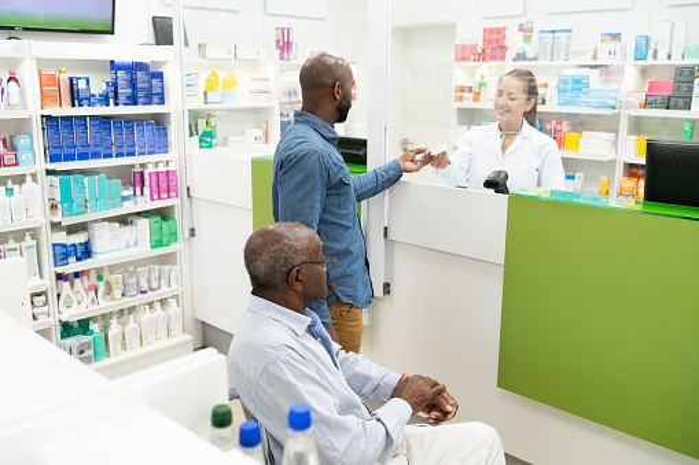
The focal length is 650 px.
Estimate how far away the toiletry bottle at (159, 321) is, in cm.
454.7
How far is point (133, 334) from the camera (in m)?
4.387
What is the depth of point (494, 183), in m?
3.039
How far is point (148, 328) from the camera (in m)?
4.469
